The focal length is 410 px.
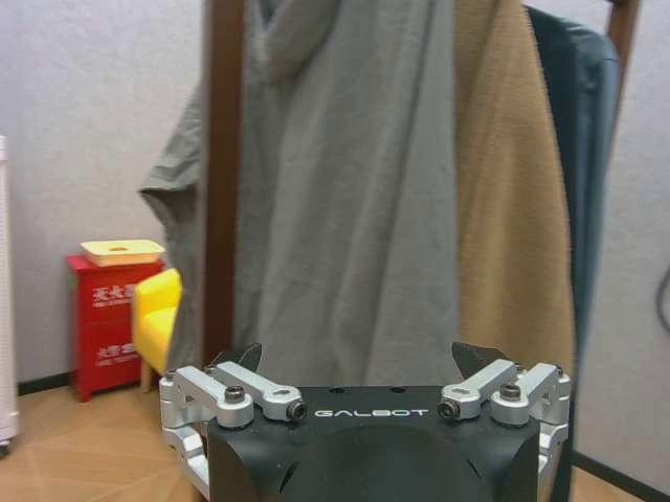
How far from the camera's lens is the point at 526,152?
0.248 metres
